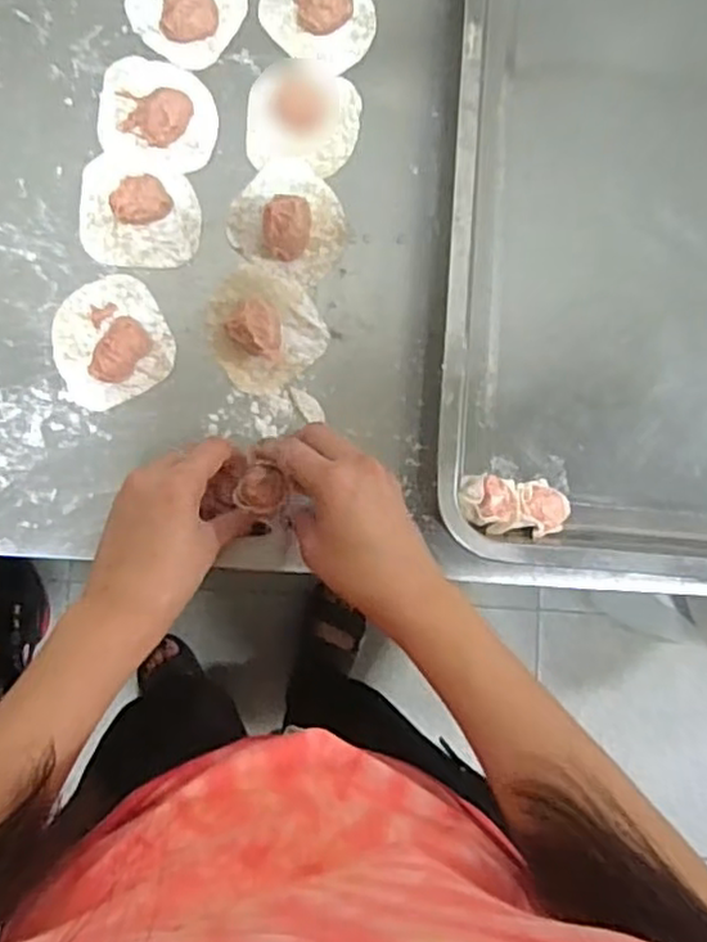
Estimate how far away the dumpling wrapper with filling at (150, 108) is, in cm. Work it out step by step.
Edges: (97, 119), (218, 119)
Actual size ≈ 8.0 cm
Apparent size = 218 - 97 = 121 px
Focal length ≈ 770 px
Depth = focal length × actual size / apparent size = 770 × 8.0 / 121 = 50.9 cm
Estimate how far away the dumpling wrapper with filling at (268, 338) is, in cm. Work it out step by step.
Edges: (229, 275), (295, 384)
Actual size ≈ 8.2 cm
Apparent size = √((295 - 229)² + (384 - 275)²) = 127 px
Depth = focal length × actual size / apparent size = 770 × 8.2 / 127 = 49.7 cm
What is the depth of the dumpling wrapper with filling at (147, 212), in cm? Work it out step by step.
Edges: (78, 212), (201, 212)
Actual size ≈ 7.9 cm
Apparent size = 201 - 78 = 123 px
Depth = focal length × actual size / apparent size = 770 × 7.9 / 123 = 49.5 cm
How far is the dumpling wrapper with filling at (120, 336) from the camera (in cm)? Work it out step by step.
Edges: (82, 286), (137, 398)
Actual size ≈ 8.0 cm
Apparent size = √((137 - 82)² + (398 - 286)²) = 125 px
Depth = focal length × actual size / apparent size = 770 × 8.0 / 125 = 49.3 cm
